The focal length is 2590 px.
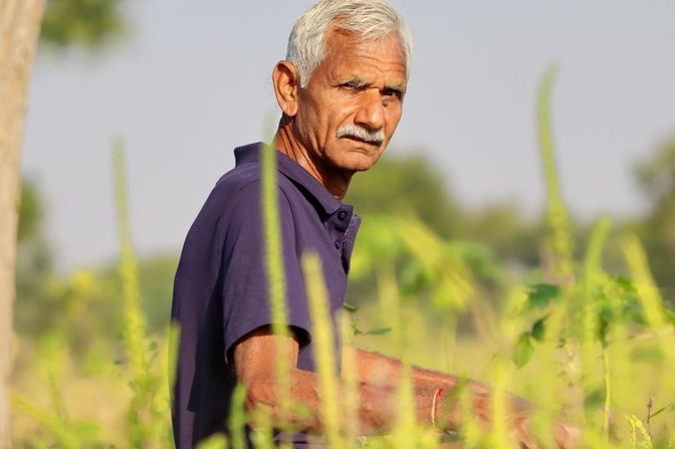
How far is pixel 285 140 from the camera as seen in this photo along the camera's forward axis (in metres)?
6.78

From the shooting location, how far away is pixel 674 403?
5.23 metres

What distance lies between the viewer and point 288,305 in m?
4.85

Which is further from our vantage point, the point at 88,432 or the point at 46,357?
the point at 88,432

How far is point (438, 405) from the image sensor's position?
4552 millimetres

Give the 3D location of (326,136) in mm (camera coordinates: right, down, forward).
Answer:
(-27, -224, 6569)

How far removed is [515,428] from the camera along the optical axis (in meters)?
4.25

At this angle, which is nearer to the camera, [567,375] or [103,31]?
[567,375]

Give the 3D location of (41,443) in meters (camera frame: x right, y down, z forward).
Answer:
(-0.43, 0.32, 3.77)

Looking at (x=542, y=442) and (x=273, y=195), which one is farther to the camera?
(x=542, y=442)

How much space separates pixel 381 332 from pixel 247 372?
1.81m

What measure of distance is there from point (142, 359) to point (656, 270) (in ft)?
201

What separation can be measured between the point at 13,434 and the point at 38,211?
30.8 meters

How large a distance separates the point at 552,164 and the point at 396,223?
0.44m

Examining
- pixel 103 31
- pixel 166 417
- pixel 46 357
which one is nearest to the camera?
pixel 46 357

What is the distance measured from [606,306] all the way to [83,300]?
12.2m

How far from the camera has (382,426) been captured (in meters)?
4.47

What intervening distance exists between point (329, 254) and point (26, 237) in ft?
127

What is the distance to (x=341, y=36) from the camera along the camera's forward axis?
6.61 meters

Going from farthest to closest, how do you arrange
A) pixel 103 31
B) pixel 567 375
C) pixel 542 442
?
1. pixel 103 31
2. pixel 567 375
3. pixel 542 442

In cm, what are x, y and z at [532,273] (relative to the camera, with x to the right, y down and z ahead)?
(62, 16, 822)

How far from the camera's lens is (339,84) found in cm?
665

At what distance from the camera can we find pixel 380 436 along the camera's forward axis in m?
4.47
